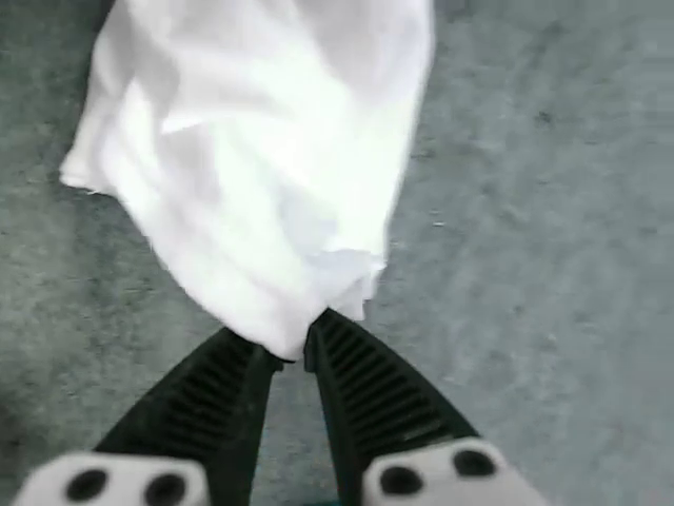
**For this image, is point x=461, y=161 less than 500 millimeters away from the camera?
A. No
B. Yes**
B. Yes

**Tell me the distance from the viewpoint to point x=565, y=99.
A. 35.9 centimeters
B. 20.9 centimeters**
B. 20.9 centimeters

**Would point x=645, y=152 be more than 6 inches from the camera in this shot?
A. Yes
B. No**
A. Yes

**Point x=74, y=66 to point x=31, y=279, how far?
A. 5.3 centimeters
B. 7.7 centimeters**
B. 7.7 centimeters

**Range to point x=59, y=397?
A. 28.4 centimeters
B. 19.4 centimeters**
B. 19.4 centimeters

